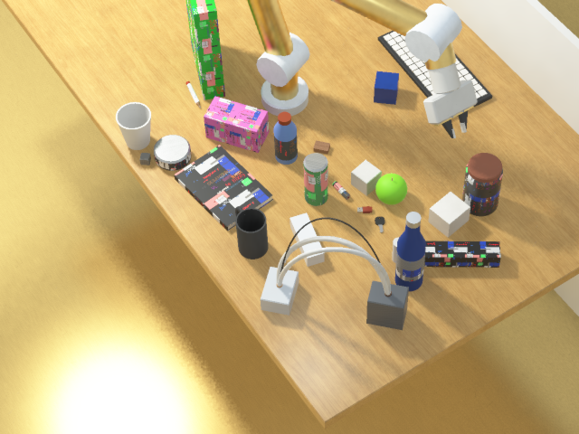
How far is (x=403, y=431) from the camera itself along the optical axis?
3.489 meters

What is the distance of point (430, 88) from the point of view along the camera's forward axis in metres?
3.305

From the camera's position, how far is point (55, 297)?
3750 millimetres

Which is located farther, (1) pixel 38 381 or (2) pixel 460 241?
(1) pixel 38 381

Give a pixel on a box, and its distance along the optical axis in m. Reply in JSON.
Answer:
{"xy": [449, 214], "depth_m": 3.045}

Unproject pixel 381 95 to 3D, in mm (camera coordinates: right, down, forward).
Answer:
(216, -287, 3281)

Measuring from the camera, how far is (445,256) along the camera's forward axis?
9.830ft

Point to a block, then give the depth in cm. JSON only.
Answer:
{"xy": [385, 88], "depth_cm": 326.1}

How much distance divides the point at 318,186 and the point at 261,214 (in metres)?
0.153

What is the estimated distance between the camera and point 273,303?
2.940 metres

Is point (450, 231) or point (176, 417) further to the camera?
point (176, 417)

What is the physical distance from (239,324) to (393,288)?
2.882 feet

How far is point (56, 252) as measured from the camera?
12.588ft

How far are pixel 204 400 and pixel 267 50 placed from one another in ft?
3.121

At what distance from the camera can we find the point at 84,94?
334.5cm

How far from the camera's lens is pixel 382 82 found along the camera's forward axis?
327.1cm

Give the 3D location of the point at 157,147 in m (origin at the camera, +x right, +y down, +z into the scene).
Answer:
(-0.302, -0.159, 3.198)

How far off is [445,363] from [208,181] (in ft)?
2.838

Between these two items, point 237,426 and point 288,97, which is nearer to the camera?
point 288,97
